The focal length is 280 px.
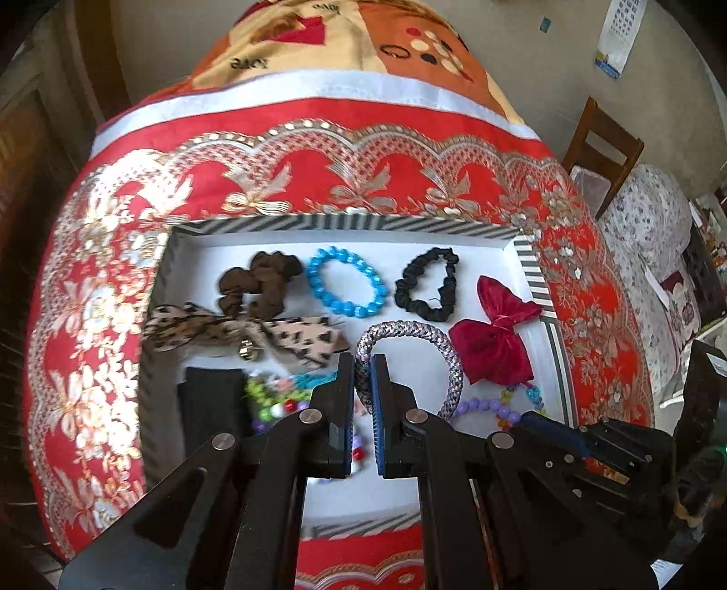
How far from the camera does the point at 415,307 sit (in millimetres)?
221

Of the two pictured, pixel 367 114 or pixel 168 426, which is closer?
pixel 168 426

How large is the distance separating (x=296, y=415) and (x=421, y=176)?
29.5 centimetres

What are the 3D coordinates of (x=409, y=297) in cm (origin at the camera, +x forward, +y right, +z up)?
(22.4, 4.0, 0.0)

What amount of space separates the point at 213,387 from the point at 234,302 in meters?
0.06

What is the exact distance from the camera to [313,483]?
16.2 centimetres

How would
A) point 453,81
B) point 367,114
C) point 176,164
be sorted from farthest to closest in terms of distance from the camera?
point 453,81, point 367,114, point 176,164

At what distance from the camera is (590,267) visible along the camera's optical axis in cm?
30.1

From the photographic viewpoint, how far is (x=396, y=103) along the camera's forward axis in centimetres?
28.9

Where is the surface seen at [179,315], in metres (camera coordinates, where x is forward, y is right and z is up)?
(0.162, -0.123, -0.012)

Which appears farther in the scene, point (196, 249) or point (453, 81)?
point (453, 81)

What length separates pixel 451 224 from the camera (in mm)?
237

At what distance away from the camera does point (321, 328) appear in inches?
6.46

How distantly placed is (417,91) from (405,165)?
0.398 ft

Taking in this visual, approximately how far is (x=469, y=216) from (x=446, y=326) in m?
0.14

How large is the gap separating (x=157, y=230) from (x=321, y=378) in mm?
223

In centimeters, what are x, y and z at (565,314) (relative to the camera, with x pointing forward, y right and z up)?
(25.9, 23.5, -1.9)

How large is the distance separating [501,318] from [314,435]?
196 millimetres

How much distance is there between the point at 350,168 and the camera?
277mm

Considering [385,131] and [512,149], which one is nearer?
[385,131]

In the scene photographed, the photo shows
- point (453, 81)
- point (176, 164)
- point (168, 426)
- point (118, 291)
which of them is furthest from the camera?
point (453, 81)

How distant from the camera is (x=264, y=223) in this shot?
0.21 metres

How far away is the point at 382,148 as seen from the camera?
0.28 m
